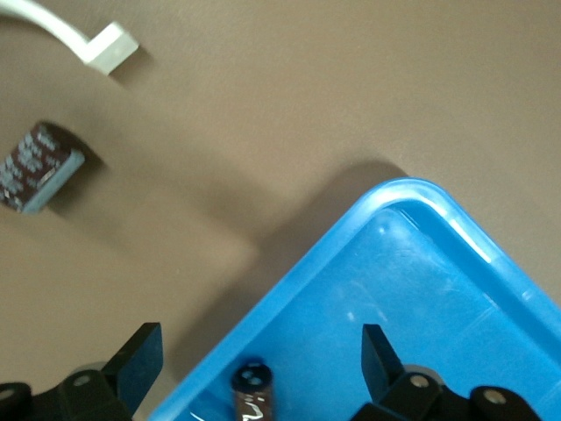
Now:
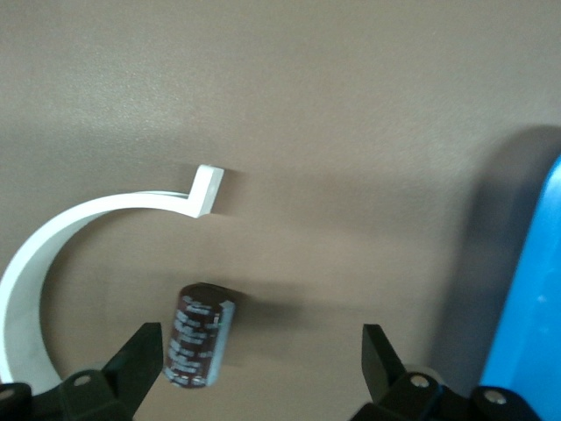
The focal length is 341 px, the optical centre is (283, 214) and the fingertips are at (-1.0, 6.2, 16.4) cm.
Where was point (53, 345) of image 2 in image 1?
out of view
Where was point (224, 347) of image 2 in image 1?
[56, 190]
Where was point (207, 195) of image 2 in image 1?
[107, 51]
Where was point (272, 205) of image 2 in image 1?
[164, 101]
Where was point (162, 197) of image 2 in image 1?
[67, 28]
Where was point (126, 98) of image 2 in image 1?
out of view
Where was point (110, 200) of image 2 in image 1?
out of view
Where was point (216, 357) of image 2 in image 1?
[43, 193]
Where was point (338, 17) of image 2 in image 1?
out of view
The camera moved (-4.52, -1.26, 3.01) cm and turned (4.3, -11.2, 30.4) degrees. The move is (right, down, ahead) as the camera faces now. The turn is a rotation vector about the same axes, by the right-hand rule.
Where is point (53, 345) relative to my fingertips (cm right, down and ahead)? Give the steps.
In image 1: out of view, so can't triangulate
Estimated depth: about 20.0 cm
Right of the camera: about -13.7 cm
Down from the camera: about 7.8 cm
From the fingertips = (right, down, depth) - fingertips = (-13.7, 7.8, 20.0) - (-1.0, 6.2, 16.4) = (-12.7, 1.6, 3.6) cm
Is that point where the fingertips would close? no
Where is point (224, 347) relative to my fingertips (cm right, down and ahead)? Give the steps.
In image 1: (56, 190)
Lens distortion: small
With the camera's turn undone = (56, 190) rotated by (-4.3, 11.2, -30.4) degrees = (161, 307)
Disparity in x = 161 - 224 = -63 px
Pixels from centre = 161 - 283 = -122 px
Depth = (focal length * move right - pixels from centre * move ahead) / disparity = (341 * (-4.52) - (-122) * 3.01) / (-63) = (-1541.32 - (-367.22)) / (-63) = -1174.1 / (-63) = 18.6 cm
Right of the camera = (x - centre x) * depth / focal length = (224 - 283) * 18.6 / 341 = -3.2 cm
Down from the camera = (y - centre y) * depth / focal length = (347 - 214) * 18.6 / 341 = 7.3 cm
From the fingertips = (right, down, depth) - fingertips = (-3.2, 7.3, 18.6) - (-1.0, 6.2, 16.4) = (-2.2, 1.1, 2.2) cm
Is that point where the fingertips would close? no
